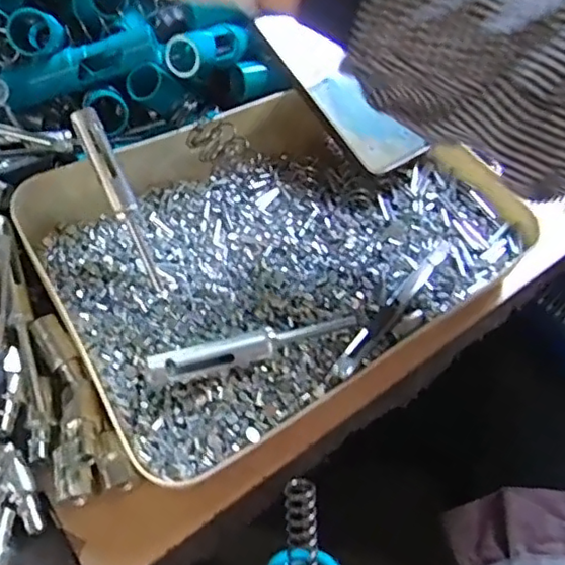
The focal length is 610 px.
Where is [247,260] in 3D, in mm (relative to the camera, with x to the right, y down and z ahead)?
(-24, -15, 424)

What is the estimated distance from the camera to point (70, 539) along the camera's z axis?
1.153 ft

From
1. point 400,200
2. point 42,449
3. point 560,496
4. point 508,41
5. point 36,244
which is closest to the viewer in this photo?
point 508,41

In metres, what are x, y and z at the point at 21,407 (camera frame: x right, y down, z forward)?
(-0.159, 0.076, 0.370)

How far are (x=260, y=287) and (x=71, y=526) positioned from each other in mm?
183

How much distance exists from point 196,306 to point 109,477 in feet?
0.375

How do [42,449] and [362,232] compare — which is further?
[362,232]

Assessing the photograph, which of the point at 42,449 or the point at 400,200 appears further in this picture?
the point at 400,200

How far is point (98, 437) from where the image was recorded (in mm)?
357

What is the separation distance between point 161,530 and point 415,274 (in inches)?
9.01

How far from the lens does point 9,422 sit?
36.2 cm

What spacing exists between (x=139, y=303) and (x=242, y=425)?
107 millimetres

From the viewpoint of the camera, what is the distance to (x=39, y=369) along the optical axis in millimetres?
382

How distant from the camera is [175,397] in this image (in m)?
0.353

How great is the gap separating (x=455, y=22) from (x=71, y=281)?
11.03 inches

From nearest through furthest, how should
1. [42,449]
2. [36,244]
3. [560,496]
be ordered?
[42,449], [36,244], [560,496]

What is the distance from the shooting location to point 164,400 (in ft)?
1.152

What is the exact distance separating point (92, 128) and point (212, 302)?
0.458 feet

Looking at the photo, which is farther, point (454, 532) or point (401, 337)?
point (454, 532)

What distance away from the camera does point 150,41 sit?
44.0 cm

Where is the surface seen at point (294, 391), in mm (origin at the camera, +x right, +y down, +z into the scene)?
(7, 64, 363)

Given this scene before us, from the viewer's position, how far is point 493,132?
0.342 metres

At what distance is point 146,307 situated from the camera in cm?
39.3
